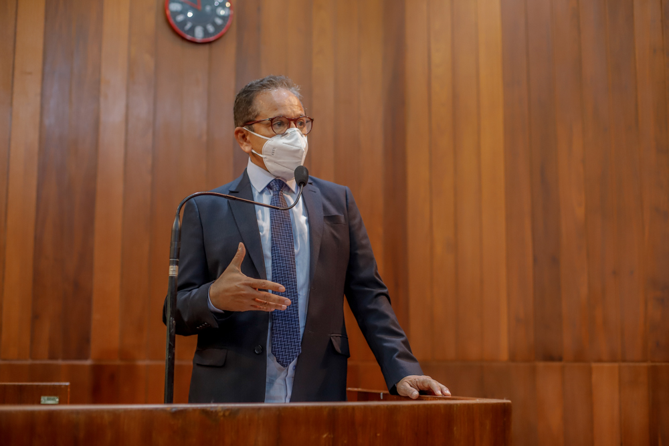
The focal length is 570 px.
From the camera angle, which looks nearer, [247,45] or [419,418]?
[419,418]

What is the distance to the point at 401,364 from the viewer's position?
1482 mm

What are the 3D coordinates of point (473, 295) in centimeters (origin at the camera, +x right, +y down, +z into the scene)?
(67, 35, 275)

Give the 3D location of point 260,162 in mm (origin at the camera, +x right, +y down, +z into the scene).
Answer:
(-238, -196, 1832)

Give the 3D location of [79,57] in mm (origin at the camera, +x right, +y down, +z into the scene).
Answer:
(-1202, -780, 2691)

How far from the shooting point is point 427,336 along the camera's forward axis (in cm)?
273

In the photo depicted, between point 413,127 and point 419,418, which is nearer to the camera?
point 419,418

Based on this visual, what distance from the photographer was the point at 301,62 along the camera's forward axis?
2.85 meters

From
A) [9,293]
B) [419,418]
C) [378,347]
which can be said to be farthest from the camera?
[9,293]

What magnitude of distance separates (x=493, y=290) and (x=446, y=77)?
1.09m

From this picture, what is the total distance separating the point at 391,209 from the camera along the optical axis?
2828 mm

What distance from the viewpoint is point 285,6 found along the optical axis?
2.87 m

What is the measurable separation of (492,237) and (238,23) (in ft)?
5.35

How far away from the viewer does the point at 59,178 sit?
2629 millimetres

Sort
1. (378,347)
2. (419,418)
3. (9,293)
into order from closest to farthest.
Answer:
(419,418) < (378,347) < (9,293)

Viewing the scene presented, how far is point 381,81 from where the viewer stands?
2902 millimetres

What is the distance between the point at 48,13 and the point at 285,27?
1.12 m

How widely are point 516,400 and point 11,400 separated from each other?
2082 millimetres

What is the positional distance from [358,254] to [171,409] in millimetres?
981

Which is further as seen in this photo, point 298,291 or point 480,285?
point 480,285

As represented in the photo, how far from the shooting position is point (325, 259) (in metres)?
1.70

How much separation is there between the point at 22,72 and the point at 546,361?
2.80 m

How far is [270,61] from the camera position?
2816 millimetres
